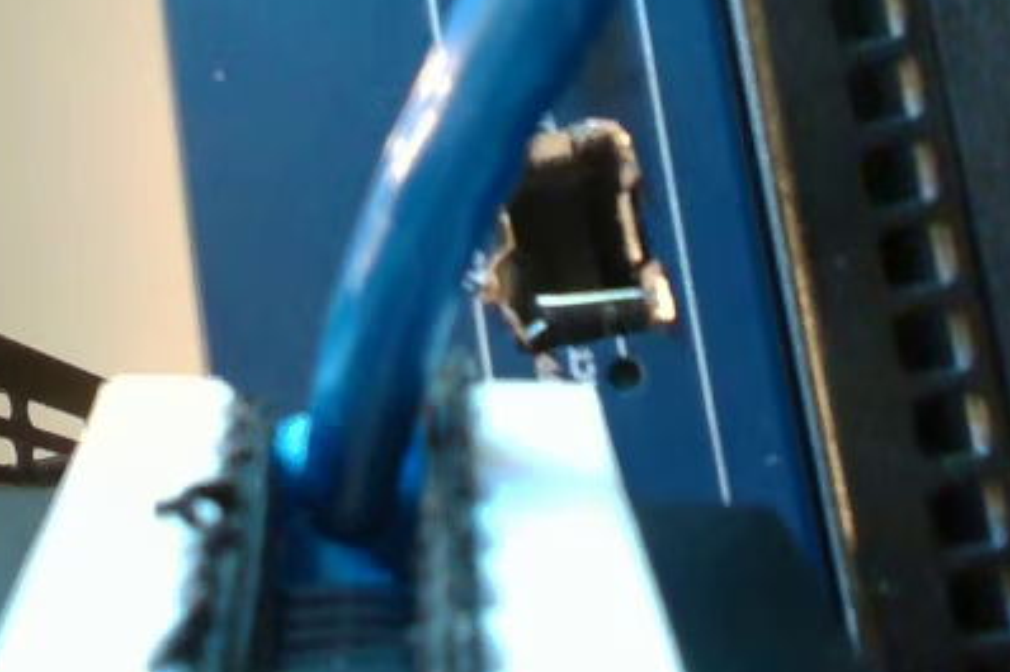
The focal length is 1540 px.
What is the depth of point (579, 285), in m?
0.12
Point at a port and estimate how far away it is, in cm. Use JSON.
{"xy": [577, 280], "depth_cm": 11.5}
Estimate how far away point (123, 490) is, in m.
0.09
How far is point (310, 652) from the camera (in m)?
0.10
